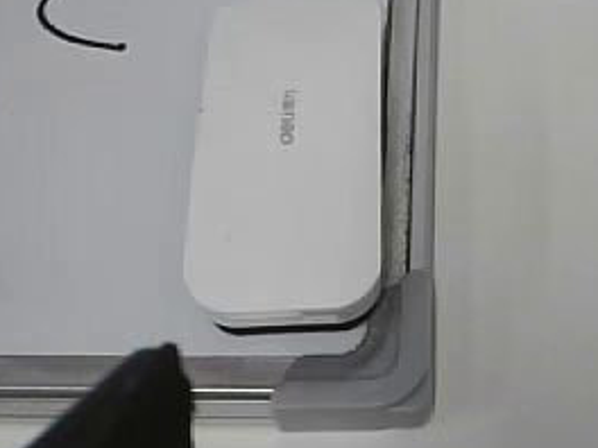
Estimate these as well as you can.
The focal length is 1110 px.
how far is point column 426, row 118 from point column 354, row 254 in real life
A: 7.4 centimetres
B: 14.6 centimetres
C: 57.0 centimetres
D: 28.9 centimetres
A: 7.4 centimetres
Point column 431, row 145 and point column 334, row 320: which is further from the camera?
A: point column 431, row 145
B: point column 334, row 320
A: point column 431, row 145
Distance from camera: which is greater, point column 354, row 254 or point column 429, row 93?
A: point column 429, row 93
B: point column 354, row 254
A: point column 429, row 93
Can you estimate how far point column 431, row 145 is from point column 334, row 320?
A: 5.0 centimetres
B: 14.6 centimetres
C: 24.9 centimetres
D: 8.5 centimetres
D: 8.5 centimetres
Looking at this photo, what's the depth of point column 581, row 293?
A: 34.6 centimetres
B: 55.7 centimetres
A: 34.6 centimetres
